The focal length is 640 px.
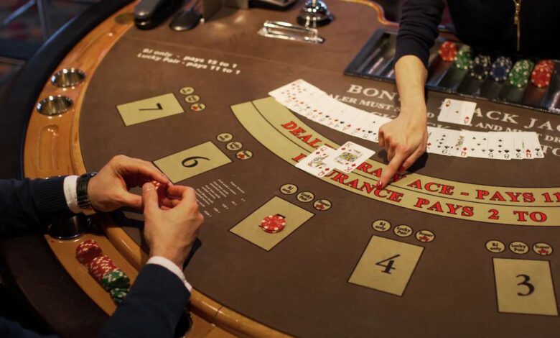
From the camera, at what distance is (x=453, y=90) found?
1914 mm

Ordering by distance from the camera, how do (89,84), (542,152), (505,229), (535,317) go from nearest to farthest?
(535,317), (505,229), (542,152), (89,84)

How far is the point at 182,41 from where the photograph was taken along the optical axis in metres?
2.23

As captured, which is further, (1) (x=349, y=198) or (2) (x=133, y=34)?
(2) (x=133, y=34)

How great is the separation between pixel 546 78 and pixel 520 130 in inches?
11.5

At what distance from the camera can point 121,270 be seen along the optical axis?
4.35 ft

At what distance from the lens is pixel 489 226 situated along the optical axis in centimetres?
139

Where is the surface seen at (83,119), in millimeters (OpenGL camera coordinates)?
(-551, 138, -1784)

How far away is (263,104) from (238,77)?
0.20m

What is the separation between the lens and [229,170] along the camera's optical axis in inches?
61.7

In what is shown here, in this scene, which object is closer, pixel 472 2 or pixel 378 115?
pixel 378 115

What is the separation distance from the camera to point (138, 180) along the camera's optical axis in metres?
1.46

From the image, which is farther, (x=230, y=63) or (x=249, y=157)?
(x=230, y=63)

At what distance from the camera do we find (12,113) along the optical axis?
5.89ft

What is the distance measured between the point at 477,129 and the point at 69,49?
4.44 feet

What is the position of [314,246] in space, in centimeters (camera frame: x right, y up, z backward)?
(7, -16, -133)

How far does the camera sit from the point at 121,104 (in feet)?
6.10

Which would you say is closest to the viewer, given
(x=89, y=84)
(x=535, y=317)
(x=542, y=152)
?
(x=535, y=317)

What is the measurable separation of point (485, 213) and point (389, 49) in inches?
37.2

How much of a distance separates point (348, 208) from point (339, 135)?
1.10ft

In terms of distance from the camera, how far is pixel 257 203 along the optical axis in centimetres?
146

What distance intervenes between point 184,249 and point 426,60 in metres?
1.07

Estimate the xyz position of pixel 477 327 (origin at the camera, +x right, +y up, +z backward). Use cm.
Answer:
(36, -29, -115)
